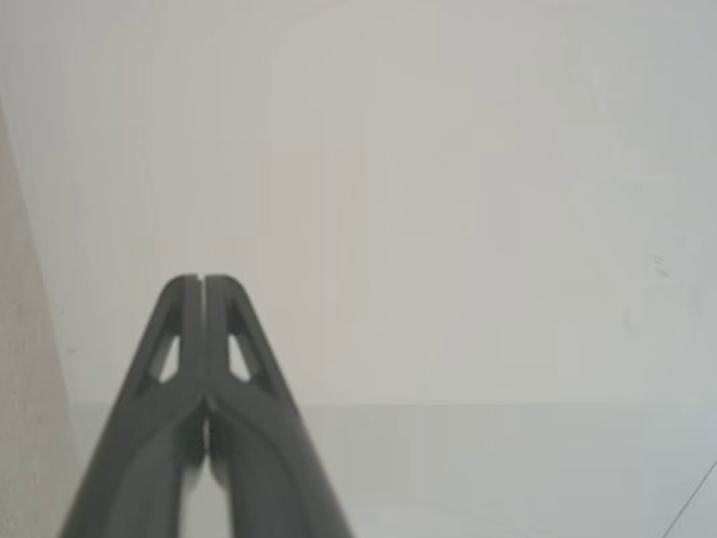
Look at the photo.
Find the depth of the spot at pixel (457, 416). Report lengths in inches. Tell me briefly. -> Estimated at 33.8 in.
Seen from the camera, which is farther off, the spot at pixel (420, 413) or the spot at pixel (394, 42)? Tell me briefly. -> The spot at pixel (420, 413) sits farther back.
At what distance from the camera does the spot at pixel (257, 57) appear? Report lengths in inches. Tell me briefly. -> Depth: 21.2 in.
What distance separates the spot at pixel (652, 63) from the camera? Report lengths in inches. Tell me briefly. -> About 22.0 in.
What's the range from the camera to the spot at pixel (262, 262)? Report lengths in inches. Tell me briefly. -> Close to 26.9 in.
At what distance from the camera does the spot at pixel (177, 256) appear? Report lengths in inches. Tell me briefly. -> Depth: 26.5 in.
